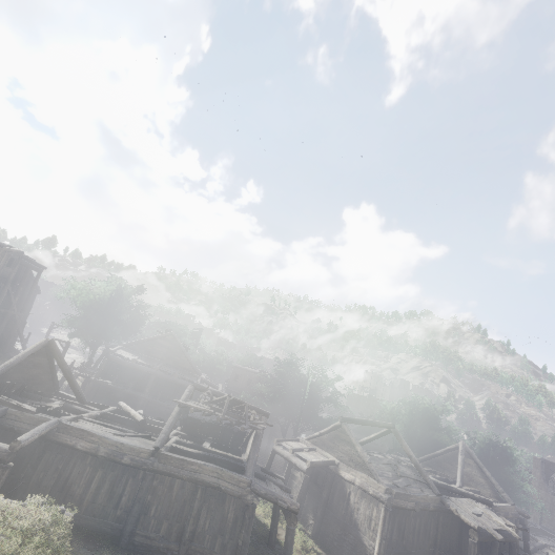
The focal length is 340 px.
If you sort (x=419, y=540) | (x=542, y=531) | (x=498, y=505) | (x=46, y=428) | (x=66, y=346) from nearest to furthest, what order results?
(x=46, y=428)
(x=419, y=540)
(x=498, y=505)
(x=66, y=346)
(x=542, y=531)

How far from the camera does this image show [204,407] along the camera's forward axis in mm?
19167

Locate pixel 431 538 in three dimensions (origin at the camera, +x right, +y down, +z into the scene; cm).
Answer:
(945, 1610, 2077)

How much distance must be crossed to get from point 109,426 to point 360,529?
15.5 m

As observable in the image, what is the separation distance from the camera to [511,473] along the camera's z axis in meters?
39.5

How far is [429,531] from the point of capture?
68.1ft

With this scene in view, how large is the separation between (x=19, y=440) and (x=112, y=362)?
21574 millimetres

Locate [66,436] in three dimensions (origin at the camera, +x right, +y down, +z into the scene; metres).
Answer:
(-9.35, 7.13, 15.14)

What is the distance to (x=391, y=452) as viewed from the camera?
3717 cm

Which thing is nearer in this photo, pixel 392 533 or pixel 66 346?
pixel 392 533

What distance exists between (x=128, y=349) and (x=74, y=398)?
35.1 ft

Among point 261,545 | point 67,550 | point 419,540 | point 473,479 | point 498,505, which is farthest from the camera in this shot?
point 473,479

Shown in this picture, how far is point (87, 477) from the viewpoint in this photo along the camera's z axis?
14804mm

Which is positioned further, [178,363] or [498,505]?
[178,363]

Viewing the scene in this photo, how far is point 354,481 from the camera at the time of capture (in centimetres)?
2141

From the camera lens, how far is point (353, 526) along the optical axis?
801 inches

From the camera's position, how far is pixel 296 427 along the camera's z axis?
123ft

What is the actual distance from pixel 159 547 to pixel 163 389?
20.6 meters

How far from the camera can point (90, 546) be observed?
1338cm

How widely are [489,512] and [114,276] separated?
44658 millimetres

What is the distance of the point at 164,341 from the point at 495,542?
30.5 m

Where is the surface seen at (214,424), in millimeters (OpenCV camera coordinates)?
(-4157, 9859, 22594)

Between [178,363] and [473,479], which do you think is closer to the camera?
[473,479]
